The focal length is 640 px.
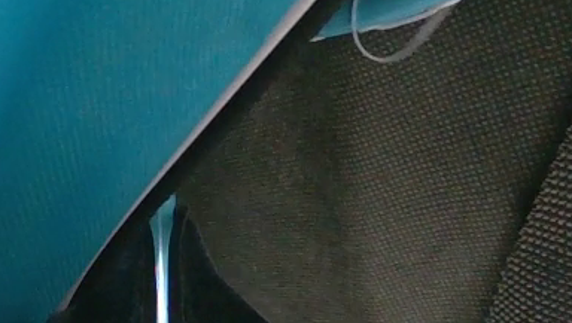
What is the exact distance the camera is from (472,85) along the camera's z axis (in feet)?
0.535

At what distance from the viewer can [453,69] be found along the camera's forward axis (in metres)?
0.162

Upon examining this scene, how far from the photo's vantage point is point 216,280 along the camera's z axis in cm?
10.5

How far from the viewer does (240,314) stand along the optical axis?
9.2cm

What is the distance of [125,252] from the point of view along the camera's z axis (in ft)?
0.355

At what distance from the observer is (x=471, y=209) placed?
17.8 cm

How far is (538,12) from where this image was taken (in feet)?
0.497

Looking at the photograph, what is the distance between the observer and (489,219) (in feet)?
0.582

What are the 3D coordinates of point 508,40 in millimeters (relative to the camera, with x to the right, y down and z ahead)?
(49, -27, 156)

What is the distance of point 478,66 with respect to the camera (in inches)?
6.33

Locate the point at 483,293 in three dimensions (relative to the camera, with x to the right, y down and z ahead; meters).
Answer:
(0.052, 0.036, 0.187)

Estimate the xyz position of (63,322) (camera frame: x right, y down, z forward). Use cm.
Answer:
(-3.0, 2.2, 8.4)
